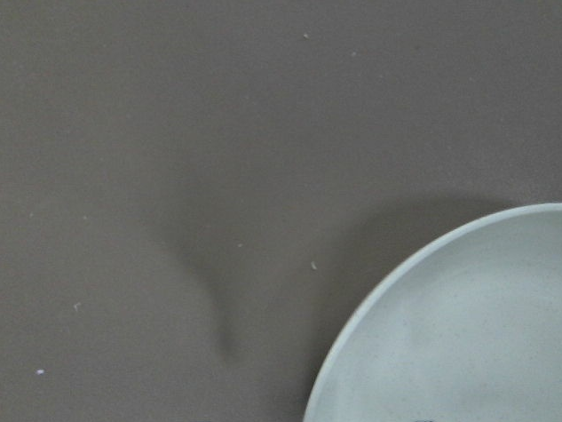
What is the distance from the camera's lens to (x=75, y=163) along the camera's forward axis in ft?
0.502

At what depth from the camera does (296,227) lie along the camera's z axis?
167mm

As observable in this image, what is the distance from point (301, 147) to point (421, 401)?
11.7 centimetres

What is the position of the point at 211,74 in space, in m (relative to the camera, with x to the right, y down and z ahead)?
(-0.026, -0.052, 0.157)

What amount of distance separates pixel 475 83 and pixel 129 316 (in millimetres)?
169

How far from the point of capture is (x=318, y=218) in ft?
0.550

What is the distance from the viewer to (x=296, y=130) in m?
0.163

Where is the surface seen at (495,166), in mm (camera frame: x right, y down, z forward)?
(92, -19, 176)

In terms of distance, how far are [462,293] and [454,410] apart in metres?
0.051

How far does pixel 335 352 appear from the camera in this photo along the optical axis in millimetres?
162

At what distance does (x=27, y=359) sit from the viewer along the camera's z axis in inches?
6.18

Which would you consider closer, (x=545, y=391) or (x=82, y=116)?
(x=82, y=116)

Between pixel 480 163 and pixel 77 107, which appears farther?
pixel 480 163

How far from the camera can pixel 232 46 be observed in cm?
15.7

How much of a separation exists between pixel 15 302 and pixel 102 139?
0.227ft

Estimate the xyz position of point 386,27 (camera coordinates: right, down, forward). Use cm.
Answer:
(4.2, -7.3, 16.4)

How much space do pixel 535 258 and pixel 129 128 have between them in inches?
6.71

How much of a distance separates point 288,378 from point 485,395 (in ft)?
0.280

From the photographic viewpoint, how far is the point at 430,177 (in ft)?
0.566

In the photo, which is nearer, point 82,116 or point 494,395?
point 82,116

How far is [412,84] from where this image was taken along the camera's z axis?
6.61 inches
